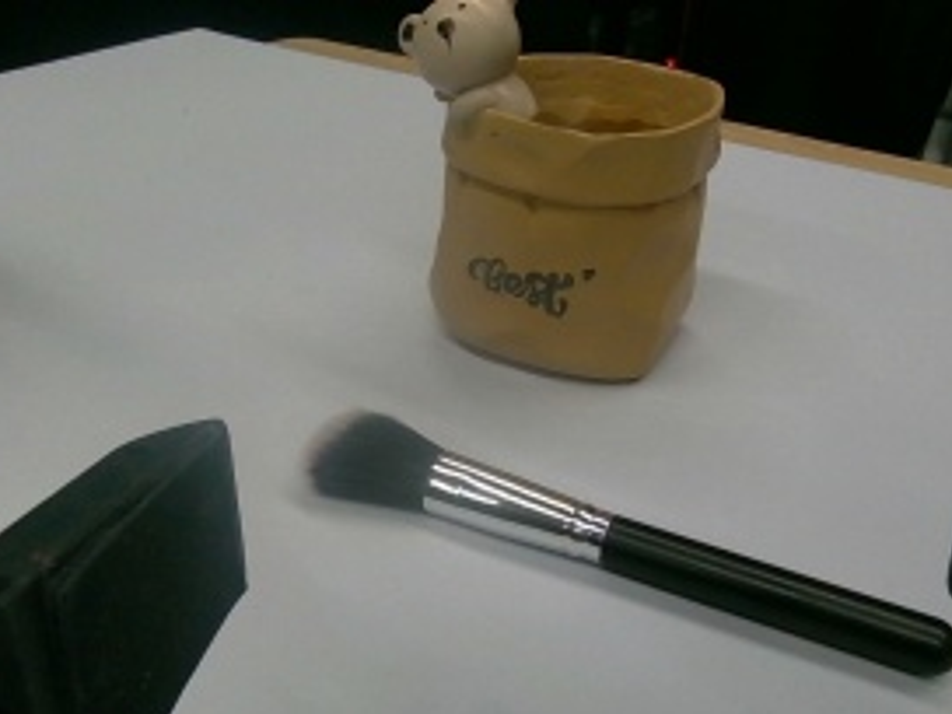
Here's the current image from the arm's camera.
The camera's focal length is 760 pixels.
The holder seen at <575, 211> has a depth from the camera of 0.197 m.
The real-world width of the holder seen at <575, 211> is close to 0.074 m.
